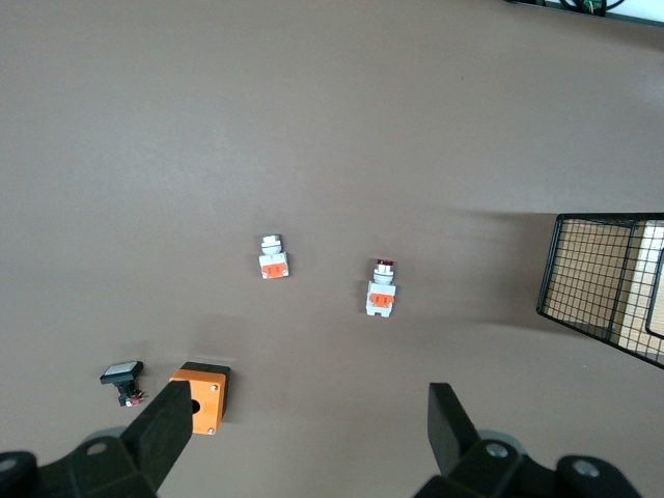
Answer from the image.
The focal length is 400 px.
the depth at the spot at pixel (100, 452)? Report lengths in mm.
approx. 103 mm
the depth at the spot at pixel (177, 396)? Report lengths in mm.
approx. 138 mm
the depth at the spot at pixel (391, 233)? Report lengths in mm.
approx. 606 mm
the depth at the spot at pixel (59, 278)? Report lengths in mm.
approx. 597 mm
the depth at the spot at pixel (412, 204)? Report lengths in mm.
approx. 603 mm
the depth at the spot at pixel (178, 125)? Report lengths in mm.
approx. 581 mm
